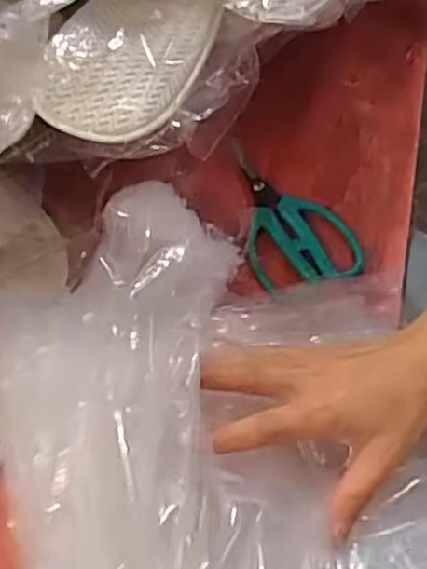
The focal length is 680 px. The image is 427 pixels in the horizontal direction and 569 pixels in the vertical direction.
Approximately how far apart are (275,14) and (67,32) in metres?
0.146

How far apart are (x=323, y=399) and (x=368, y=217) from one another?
18.9cm

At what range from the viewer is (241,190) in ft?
1.830

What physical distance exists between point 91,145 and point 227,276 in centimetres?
14.1

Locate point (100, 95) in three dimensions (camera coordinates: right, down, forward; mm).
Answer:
(-75, -126, 440)

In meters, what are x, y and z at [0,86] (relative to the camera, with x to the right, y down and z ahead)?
(-0.138, -0.129, 0.426)

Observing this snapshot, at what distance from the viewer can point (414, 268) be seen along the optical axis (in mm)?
556

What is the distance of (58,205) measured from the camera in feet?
1.750

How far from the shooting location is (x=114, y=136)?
1.436 feet

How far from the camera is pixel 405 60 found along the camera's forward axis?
632 mm

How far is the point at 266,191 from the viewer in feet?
1.818

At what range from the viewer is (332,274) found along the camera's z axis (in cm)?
53.0

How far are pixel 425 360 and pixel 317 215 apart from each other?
17.0 centimetres

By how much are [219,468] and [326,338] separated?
0.439 ft

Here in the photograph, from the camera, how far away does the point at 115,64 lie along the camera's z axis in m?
0.447

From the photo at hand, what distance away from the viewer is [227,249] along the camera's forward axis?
0.512 meters

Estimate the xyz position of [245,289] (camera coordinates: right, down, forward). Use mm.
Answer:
(24, 2, 515)
